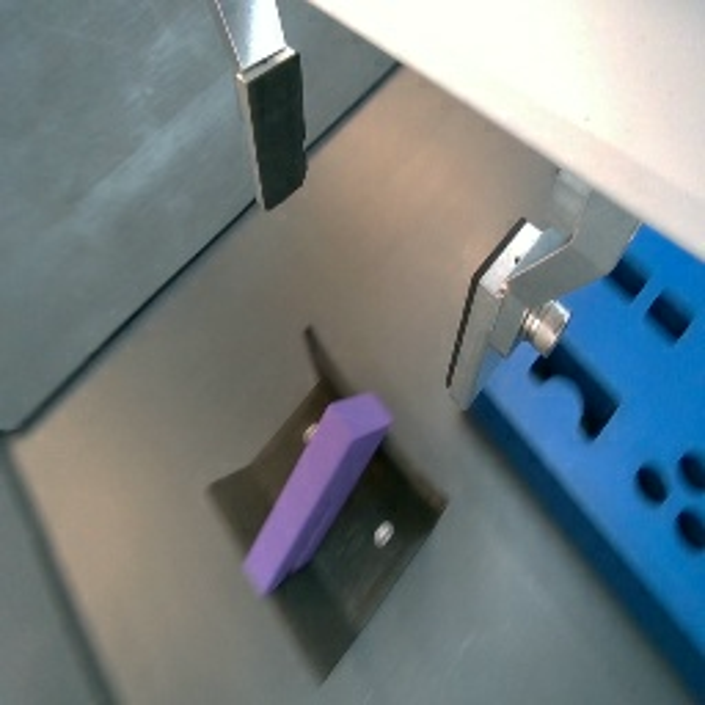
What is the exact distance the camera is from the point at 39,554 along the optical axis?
1.048 feet

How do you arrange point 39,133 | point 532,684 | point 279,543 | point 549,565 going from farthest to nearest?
point 39,133 → point 549,565 → point 532,684 → point 279,543

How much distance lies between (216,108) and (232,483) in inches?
9.75

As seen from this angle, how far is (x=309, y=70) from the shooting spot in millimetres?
410

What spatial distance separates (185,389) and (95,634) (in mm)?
146

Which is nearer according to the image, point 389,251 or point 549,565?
point 549,565

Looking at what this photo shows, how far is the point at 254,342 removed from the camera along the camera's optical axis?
1.194ft

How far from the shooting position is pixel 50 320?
35.2cm

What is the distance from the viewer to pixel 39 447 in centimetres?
35.2

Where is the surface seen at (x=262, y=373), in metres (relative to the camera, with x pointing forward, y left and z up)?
(0.354, 0.067, -0.013)

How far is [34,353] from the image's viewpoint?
351mm

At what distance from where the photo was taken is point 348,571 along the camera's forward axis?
295 mm

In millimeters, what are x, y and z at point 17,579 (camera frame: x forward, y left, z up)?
(301, 231, -121)

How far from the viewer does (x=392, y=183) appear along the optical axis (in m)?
0.40

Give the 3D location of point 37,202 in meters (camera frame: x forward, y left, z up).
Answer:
(0.339, 0.245, 0.090)

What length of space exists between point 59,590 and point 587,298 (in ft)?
1.35

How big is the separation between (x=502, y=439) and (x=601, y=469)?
2.44 inches

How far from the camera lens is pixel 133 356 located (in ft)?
1.22

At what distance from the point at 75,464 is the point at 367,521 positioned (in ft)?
0.78

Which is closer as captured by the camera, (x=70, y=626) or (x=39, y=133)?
(x=70, y=626)

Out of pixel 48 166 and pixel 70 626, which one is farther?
pixel 48 166

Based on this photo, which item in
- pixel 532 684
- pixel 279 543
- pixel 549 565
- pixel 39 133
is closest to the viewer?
pixel 279 543

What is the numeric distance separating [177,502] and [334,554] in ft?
0.41
